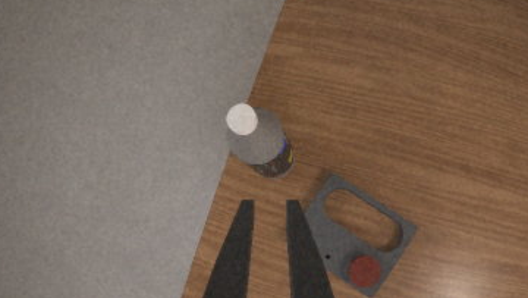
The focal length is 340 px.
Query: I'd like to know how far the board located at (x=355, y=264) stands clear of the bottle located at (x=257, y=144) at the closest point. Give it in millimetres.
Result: 56
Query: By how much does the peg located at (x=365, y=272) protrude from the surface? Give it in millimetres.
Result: 16
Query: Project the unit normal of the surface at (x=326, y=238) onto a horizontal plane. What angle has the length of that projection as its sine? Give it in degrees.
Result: 0
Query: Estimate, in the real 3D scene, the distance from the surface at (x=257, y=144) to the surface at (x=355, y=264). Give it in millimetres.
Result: 216
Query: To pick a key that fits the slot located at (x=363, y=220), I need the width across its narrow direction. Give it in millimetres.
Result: 50
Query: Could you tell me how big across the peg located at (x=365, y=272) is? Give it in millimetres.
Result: 44
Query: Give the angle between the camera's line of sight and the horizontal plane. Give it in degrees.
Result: 72
